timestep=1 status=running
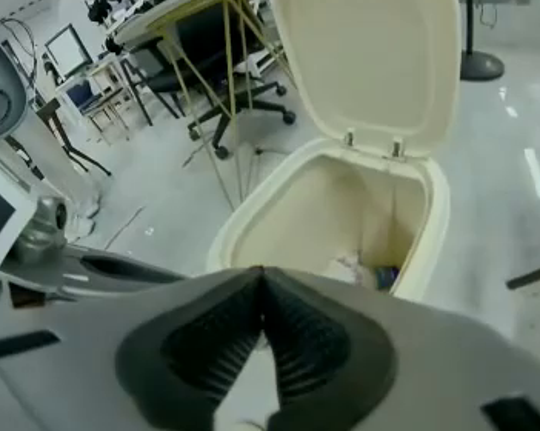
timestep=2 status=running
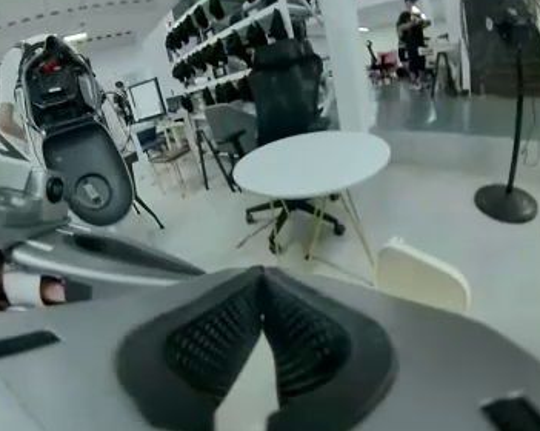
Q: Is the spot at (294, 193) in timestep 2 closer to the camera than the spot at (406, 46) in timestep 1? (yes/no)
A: no
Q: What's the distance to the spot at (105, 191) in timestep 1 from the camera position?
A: 132.9 centimetres
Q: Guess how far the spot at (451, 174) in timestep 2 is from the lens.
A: 149.1 centimetres
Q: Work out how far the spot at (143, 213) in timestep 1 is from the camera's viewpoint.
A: 104.8 centimetres
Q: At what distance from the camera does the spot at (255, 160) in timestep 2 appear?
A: 74.3 centimetres
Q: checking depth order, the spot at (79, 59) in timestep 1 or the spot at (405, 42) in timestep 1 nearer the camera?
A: the spot at (405, 42) in timestep 1
